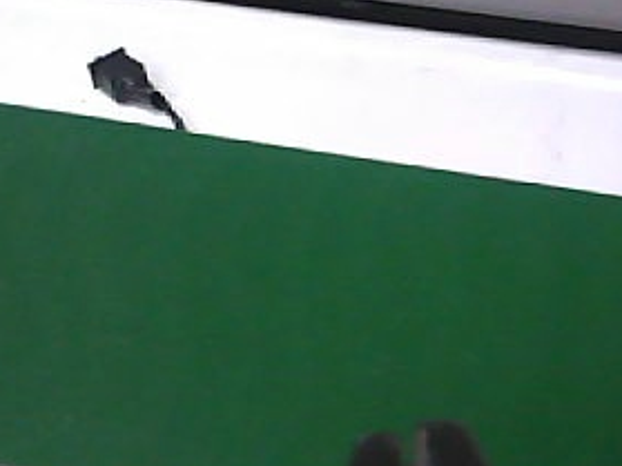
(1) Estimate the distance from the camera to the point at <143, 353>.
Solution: around 35.1 cm
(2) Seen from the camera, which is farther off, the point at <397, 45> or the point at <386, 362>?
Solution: the point at <397, 45>
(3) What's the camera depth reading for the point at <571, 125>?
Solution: around 52.1 cm
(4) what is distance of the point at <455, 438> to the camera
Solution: around 10.7 cm
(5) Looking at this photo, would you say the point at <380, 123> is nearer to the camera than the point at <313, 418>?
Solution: no
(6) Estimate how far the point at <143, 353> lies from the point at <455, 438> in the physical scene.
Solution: around 25.4 cm
